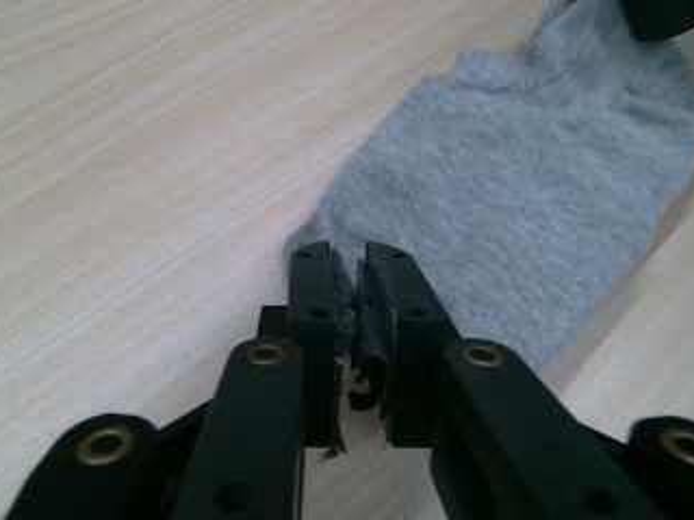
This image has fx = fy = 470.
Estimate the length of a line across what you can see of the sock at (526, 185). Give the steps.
Real span ~ 9.3 cm
Edges: (412, 89), (626, 270)
Span in pixels = sqrt((626 - 412)**2 + (270 - 89)**2) = 280 px
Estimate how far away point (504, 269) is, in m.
0.115
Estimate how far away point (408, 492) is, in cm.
11.4
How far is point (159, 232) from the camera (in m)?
0.148
